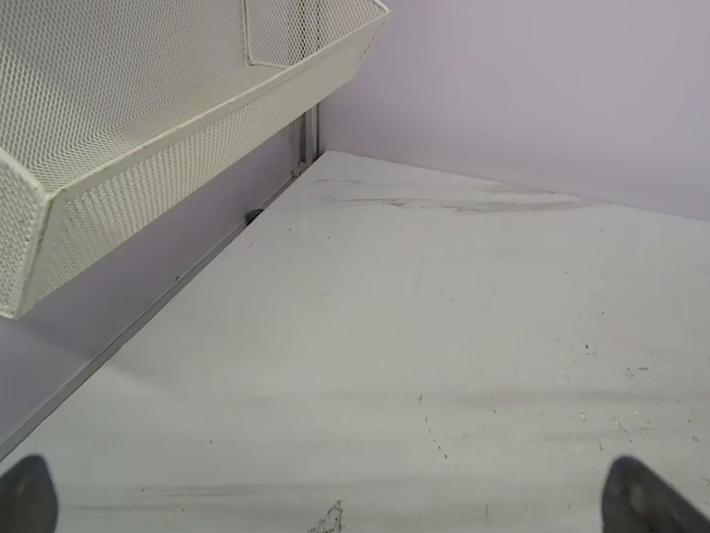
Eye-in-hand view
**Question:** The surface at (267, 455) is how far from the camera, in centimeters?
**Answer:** Approximately 32.6 cm.

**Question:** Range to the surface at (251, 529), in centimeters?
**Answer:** About 29.3 cm from the camera.

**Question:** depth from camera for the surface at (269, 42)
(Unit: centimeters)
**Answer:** Its depth is about 45.2 cm.

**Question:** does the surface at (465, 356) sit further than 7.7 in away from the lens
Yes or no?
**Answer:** Yes

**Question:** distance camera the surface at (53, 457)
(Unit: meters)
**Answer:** About 0.319 m from the camera.

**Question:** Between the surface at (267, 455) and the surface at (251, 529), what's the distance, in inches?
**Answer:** approx 1.6 in

